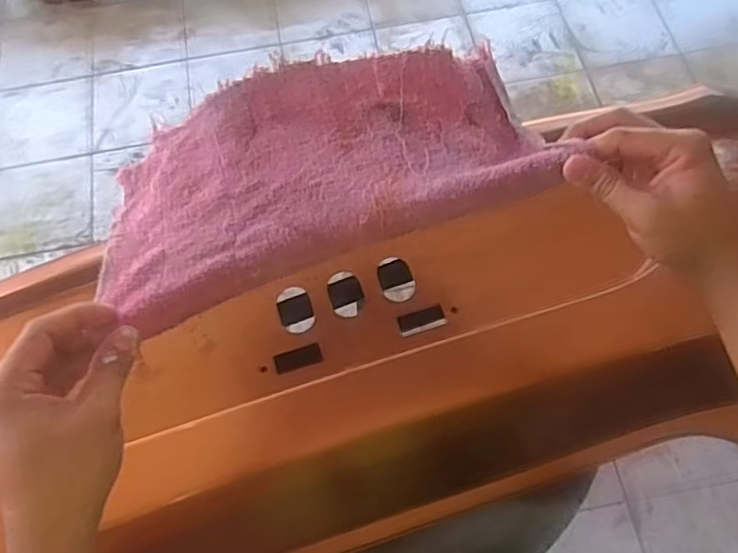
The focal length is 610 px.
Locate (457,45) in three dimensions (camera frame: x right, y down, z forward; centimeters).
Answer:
(29.8, -77.6, 206.3)

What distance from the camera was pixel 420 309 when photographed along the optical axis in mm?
665

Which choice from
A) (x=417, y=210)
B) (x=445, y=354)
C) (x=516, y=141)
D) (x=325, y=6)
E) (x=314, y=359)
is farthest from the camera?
(x=325, y=6)

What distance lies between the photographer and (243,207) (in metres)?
0.42

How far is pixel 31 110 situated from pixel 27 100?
5.1 cm

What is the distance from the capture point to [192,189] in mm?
439

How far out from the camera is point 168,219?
0.43 m

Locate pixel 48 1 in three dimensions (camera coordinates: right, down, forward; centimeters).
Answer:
(-119.6, -102.8, 229.5)

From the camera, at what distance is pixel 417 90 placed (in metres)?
0.46

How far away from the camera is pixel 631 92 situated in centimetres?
193.8

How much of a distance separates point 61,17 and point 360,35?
3.730 ft

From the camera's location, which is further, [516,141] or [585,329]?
[585,329]

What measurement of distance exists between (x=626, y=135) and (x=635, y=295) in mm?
304

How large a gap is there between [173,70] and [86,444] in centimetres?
203.2

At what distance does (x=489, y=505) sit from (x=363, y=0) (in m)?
2.03

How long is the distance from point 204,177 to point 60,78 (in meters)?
2.02

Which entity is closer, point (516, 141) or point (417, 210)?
point (417, 210)

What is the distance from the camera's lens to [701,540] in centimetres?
138.4

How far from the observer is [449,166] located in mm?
429

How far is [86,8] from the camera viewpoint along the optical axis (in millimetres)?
2294

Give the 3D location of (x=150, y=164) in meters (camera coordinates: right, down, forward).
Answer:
(-0.168, -0.086, 0.472)

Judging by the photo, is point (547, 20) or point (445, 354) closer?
point (445, 354)

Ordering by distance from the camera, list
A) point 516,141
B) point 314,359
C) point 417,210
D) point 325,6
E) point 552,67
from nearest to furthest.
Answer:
point 417,210 → point 516,141 → point 314,359 → point 552,67 → point 325,6
